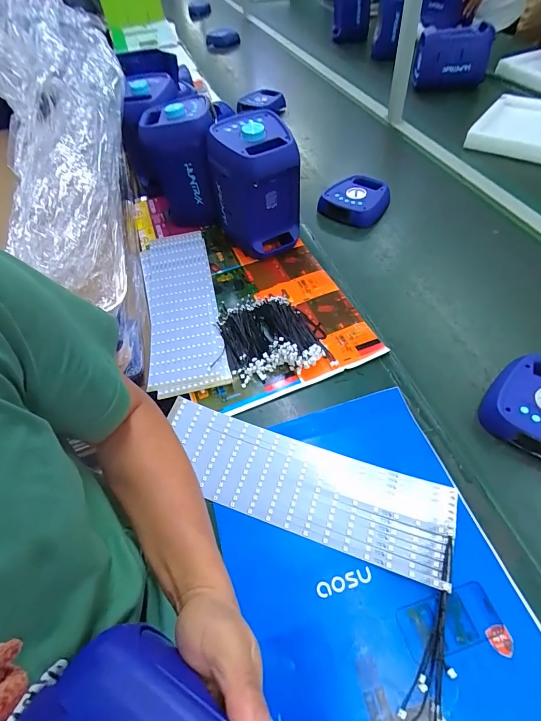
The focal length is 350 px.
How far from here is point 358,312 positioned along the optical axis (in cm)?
70.4

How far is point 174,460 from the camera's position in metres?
0.33

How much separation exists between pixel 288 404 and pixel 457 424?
275mm

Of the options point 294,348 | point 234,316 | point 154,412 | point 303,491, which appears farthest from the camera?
point 234,316

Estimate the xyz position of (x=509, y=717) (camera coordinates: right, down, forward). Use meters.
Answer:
(0.249, 0.371, 0.368)

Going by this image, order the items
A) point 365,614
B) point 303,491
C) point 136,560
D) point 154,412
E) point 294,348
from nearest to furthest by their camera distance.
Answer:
point 136,560 → point 154,412 → point 365,614 → point 303,491 → point 294,348

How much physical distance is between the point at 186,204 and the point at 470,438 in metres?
0.77

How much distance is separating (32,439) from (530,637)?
1.798 feet

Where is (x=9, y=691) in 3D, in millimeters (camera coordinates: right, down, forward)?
(-148, 187, 200)

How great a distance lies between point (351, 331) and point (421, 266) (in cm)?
26.7

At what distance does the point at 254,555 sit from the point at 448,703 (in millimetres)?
257

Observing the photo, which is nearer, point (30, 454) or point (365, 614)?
point (30, 454)

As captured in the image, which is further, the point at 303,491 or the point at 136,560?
the point at 303,491

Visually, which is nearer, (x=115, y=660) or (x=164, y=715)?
(x=164, y=715)

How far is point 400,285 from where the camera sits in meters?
0.76

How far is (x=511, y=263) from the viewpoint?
0.73 m

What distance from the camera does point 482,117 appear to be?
38.66 inches

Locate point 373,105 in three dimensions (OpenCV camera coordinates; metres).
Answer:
(0.304, -0.755, 1.046)

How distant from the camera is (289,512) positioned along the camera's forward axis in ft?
1.66

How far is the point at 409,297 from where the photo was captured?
0.73m

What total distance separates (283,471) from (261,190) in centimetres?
52.7

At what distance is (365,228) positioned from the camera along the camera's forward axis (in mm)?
857

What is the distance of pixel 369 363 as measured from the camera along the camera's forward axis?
63.1 centimetres
